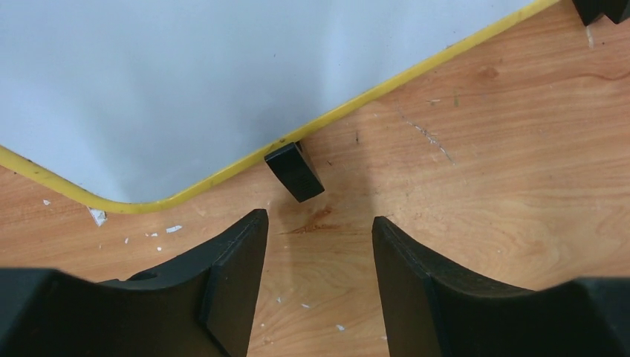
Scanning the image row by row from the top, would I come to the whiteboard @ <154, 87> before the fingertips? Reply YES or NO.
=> YES
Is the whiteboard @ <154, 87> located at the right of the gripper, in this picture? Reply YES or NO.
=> NO
